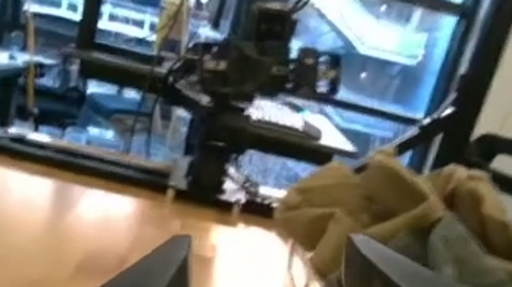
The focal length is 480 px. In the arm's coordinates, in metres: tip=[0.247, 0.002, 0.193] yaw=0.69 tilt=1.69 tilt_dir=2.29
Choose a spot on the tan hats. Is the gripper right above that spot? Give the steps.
Tan hats: pixel (384, 202)
Going straight down, the gripper lands: below the image
Error right in the image ≈ 0.132 m
Error up in the image ≈ 0.275 m
Image right, in the arm's axes = (cos(yaw), sin(yaw)) = (cos(0.69), sin(0.69)) = (0.771, 0.637)
Image up, in the arm's axes = (-sin(yaw), cos(yaw)) = (-0.637, 0.771)
Move = error right × image right + error up × image up = 0.132 × (0.771, 0.637) + 0.275 × (-0.637, 0.771) = (-0.073, 0.296) m
Target = tip + move = (0.247, 0.002) + (-0.073, 0.296) = (0.174, 0.298) m
Distance to move = √((-0.073)² + 0.296²) = 0.305 m
Lined up (within 0.02 m)? 0.305 ≥ 0.02, so no
